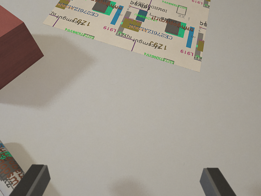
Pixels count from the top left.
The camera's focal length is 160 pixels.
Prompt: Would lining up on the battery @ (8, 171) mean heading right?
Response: no

